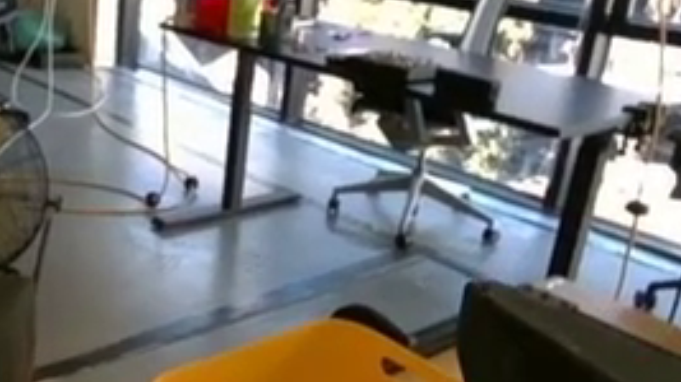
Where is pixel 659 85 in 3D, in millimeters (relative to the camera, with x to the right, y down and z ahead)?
(1191, -410, 3465)

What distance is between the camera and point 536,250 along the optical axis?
3.32m

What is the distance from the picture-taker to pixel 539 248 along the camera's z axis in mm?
3355

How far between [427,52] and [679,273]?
3.984 feet

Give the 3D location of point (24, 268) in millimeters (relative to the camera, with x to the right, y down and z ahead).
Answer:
(-984, 246, 2454)

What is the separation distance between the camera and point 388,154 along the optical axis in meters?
4.24

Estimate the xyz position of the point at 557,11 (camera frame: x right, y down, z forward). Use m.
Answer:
(0.872, -0.750, 3.661)

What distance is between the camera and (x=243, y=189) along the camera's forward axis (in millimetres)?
3519

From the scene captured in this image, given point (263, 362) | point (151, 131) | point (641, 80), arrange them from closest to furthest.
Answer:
point (263, 362) → point (641, 80) → point (151, 131)

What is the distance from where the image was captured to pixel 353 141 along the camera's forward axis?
172.15 inches

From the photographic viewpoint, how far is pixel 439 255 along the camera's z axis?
124.96 inches

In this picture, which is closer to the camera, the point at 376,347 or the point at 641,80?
the point at 376,347

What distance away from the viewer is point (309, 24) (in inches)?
121.41

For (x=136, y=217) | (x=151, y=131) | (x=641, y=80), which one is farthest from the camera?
(x=151, y=131)

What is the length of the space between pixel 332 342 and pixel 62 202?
8.810 ft

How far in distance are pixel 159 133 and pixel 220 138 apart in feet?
1.03

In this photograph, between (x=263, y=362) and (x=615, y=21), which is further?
(x=615, y=21)

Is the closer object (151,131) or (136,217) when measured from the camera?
(136,217)

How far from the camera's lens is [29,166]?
2.36 metres

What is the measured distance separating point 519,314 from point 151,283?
2587mm

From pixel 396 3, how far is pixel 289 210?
4.251ft

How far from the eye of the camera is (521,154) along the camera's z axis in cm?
368.1

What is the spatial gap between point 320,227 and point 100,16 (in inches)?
100.61
